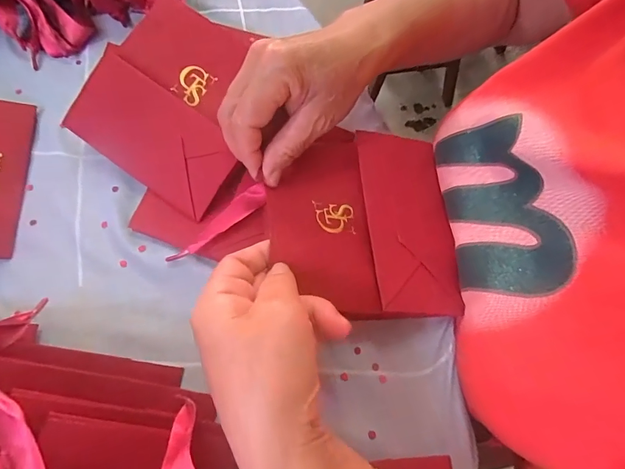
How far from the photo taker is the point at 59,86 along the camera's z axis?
339mm

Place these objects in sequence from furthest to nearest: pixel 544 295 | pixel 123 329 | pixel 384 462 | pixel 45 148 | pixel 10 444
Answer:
1. pixel 45 148
2. pixel 123 329
3. pixel 384 462
4. pixel 544 295
5. pixel 10 444

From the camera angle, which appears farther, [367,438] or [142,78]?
[142,78]

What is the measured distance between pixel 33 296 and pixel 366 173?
0.887 feet

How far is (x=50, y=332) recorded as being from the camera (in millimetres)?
268

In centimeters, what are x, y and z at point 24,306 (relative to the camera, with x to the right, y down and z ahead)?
(-21.6, 5.4, 27.4)

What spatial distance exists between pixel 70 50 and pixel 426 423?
43.1 centimetres

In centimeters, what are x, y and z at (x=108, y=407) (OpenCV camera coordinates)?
(-11.4, 9.6, 20.6)

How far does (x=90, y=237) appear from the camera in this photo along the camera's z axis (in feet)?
0.96

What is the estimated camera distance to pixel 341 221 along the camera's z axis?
0.887ft

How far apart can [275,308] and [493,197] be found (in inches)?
6.30

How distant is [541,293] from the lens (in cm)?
21.1

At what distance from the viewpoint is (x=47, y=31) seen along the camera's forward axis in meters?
0.34

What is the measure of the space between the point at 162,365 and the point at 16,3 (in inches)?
14.45

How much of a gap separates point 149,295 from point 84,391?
83 millimetres

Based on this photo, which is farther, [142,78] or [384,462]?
[142,78]

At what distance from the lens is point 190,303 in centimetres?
27.6

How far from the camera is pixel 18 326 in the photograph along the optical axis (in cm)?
21.0

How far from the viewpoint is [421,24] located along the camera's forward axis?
279 millimetres

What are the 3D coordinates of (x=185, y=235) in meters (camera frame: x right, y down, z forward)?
(-0.097, 0.001, 0.285)

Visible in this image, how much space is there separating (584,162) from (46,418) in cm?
29.0

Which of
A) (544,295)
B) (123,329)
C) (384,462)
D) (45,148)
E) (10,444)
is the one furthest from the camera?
(45,148)

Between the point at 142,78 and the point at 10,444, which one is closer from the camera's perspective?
the point at 10,444
